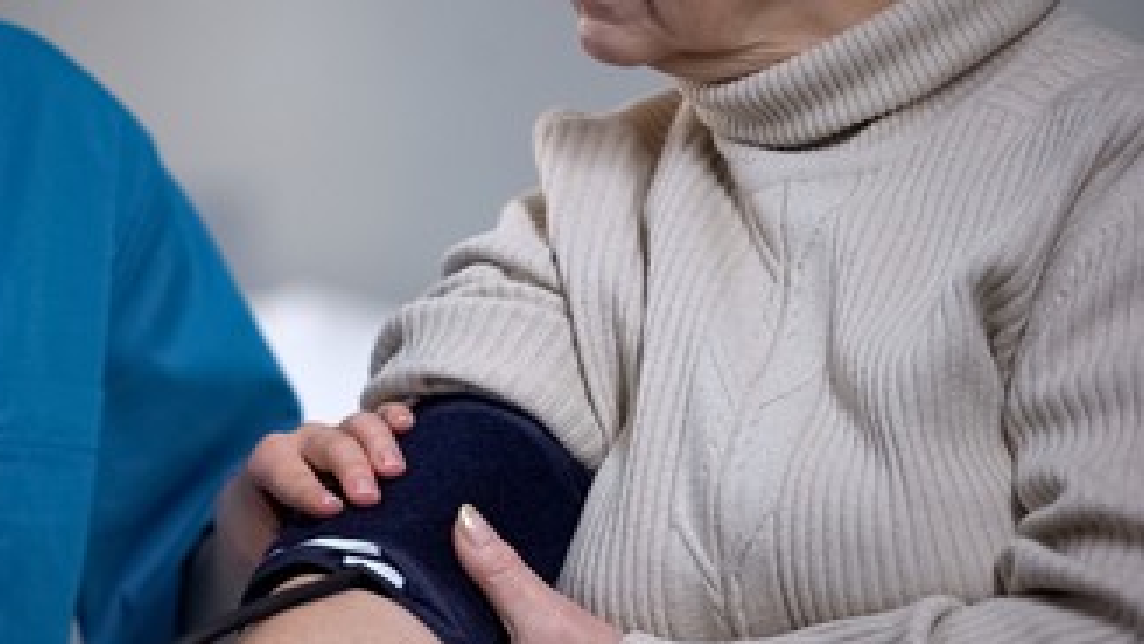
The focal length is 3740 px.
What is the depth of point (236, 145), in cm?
258.7
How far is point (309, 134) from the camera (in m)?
2.549
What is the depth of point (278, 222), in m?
2.580
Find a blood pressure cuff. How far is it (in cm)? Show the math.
Position in the image: (428, 523)
Endpoints: (250, 600), (572, 460)
Apparent size = √((572 - 250)² + (600 - 460)²) = 351 px
Physical size ≈ 16.2 cm
Depth = focal length × physical size / apparent size = 3740 × 16.2 / 351 = 172.6 cm
